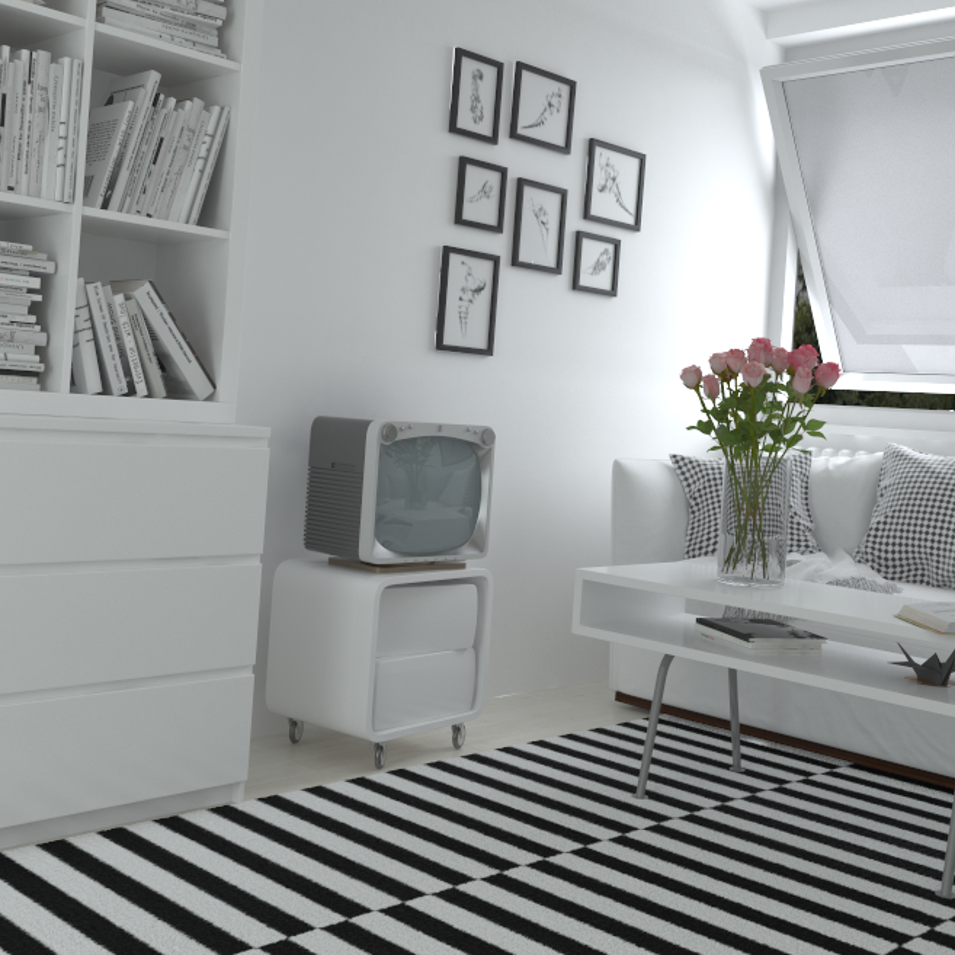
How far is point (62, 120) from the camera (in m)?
2.646
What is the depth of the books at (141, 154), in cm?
284.2
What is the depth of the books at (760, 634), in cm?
307.5
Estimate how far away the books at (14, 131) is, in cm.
258.6
